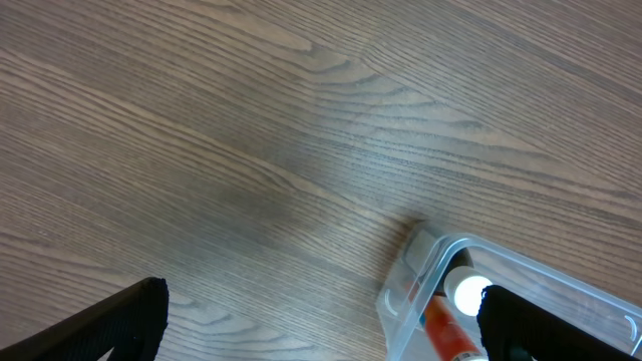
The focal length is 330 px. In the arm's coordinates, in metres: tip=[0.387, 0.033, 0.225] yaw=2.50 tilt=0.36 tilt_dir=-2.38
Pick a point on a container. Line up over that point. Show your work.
Container: pixel (603, 315)
Spot straight below the gripper: (307, 191)
Error right in the image ≈ 0.330 m
Error up in the image ≈ -0.137 m
Image right, in the arm's axes = (cos(yaw), sin(yaw)) = (cos(2.50), sin(2.50)) = (-0.801, 0.598)
Image up, in the arm's axes = (-sin(yaw), cos(yaw)) = (-0.598, -0.801)
Move = error right × image right + error up × image up = 0.330 × (-0.801, 0.598) + (-0.137) × (-0.598, -0.801) = (-0.182, 0.307) m
New position = tip + move = (0.387, 0.033) + (-0.182, 0.307) = (0.205, 0.340) m
Length of the move = √((-0.182)² + 0.307²) = 0.357 m
Lined up already (within 0.02 m)? 0.357 ≥ 0.02, so no
